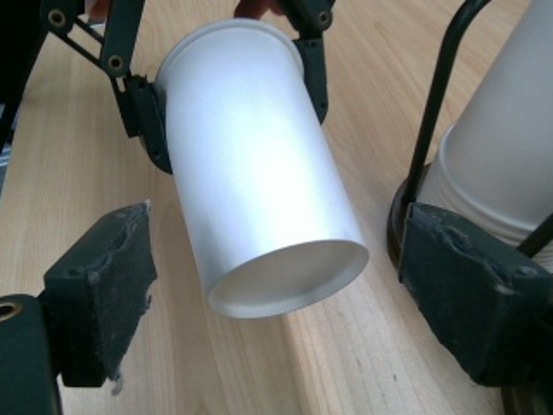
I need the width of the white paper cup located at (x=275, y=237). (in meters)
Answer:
0.052 metres
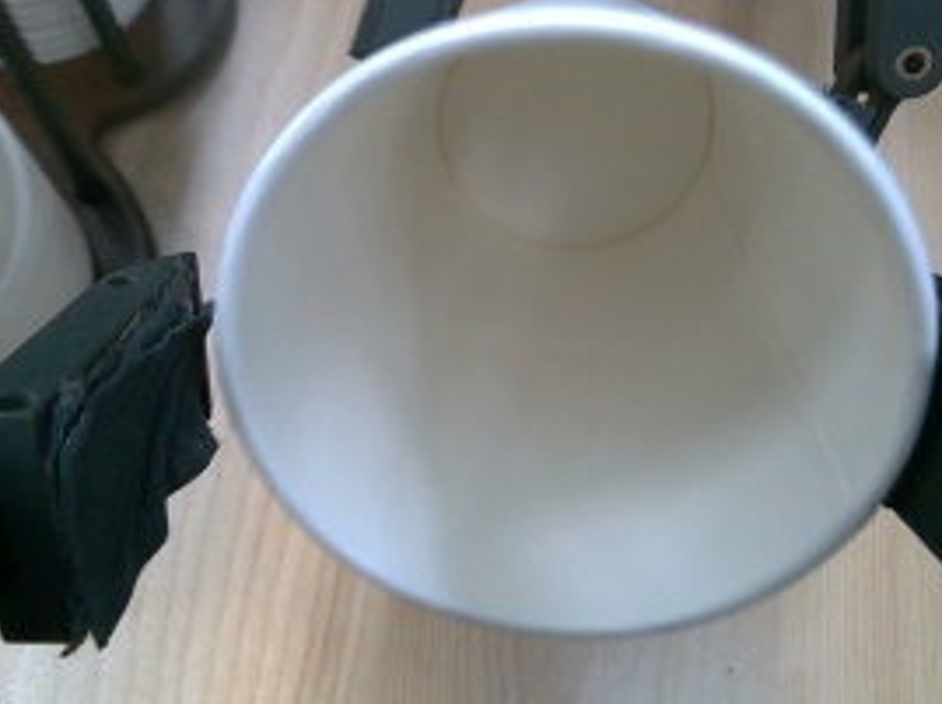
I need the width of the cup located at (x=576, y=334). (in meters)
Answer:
0.071 metres
